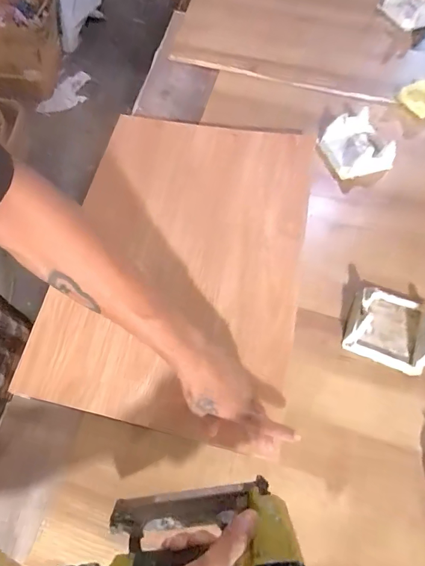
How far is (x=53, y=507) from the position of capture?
424 millimetres

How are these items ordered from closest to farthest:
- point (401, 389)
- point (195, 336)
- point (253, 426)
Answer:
point (195, 336) < point (253, 426) < point (401, 389)

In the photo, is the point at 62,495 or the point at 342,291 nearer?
the point at 62,495

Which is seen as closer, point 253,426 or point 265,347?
point 253,426

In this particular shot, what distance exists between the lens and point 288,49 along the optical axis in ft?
3.179

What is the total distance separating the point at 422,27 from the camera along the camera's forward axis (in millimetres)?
1011

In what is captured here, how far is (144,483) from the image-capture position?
0.459 meters

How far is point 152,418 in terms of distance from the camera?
0.477m

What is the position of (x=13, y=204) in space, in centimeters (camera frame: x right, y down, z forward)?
(-17.4, -6.7, 30.5)

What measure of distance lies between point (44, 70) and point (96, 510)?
210.0cm

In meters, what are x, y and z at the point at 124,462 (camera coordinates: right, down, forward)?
(-0.122, 0.247, 0.471)

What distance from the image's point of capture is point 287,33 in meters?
1.025

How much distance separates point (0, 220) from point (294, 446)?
0.457 metres

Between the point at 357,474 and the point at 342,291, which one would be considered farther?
the point at 342,291

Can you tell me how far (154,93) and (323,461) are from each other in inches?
31.52

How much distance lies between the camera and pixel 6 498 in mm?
417

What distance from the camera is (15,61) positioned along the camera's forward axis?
1835 millimetres

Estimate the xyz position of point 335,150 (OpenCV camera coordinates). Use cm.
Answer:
(23.0, -25.4, 82.5)

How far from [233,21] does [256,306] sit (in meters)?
0.825

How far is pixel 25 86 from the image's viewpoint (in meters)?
1.915

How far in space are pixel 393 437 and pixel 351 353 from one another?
126 millimetres

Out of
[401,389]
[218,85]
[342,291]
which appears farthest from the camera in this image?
[218,85]

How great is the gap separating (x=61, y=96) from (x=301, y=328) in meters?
2.074
